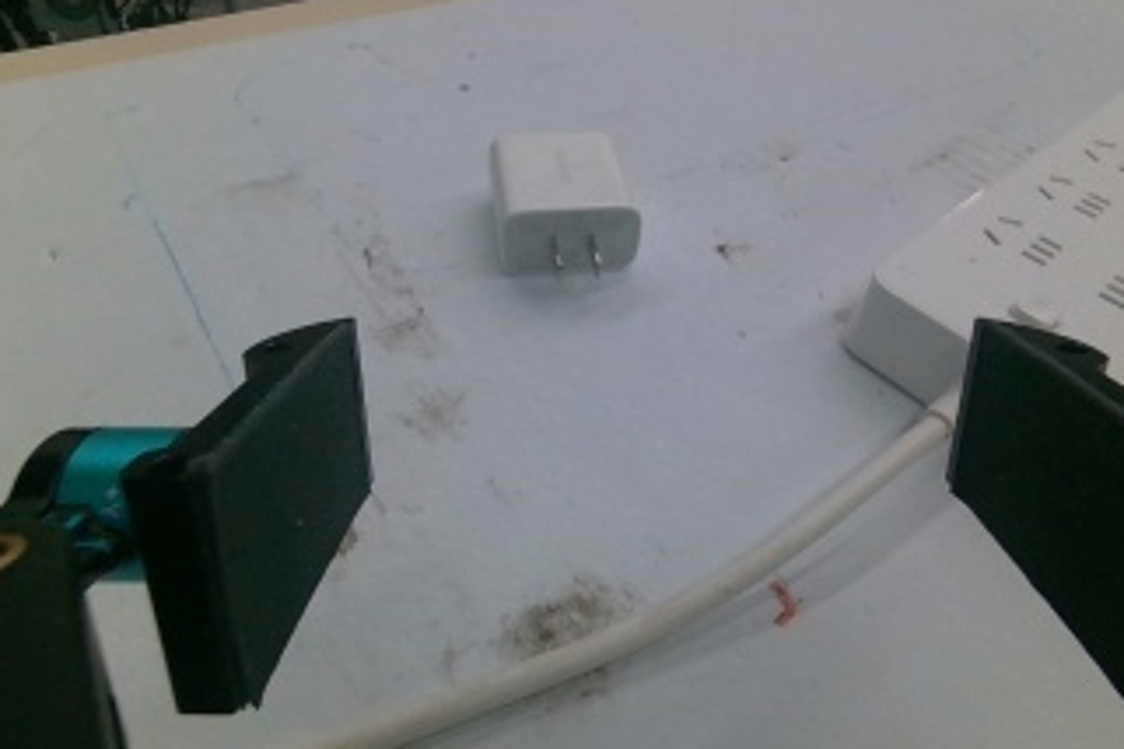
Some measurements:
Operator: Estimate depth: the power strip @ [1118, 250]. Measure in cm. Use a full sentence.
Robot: Along the camera's viewing axis, the power strip @ [1118, 250] is 25.0 cm out.
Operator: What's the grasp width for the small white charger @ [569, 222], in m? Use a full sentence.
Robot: Side to side, the width of the small white charger @ [569, 222] is about 0.043 m.
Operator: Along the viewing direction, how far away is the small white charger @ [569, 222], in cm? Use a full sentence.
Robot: Seen from the camera, the small white charger @ [569, 222] lies at a depth of 24.9 cm.
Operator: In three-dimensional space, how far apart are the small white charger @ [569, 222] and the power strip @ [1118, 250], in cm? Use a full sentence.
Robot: Measured in 3D, the distance from the small white charger @ [569, 222] to the power strip @ [1118, 250] is 18.2 cm.
